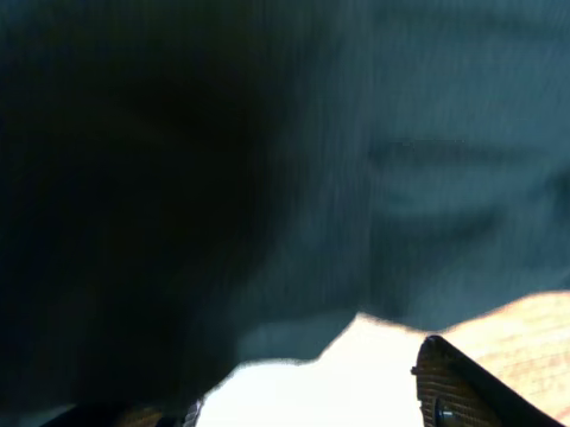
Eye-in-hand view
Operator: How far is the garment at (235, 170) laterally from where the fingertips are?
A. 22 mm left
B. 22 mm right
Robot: A
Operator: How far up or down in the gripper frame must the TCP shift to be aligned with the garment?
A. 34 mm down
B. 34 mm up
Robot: B
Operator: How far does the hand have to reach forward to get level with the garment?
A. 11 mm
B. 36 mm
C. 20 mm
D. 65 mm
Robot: B
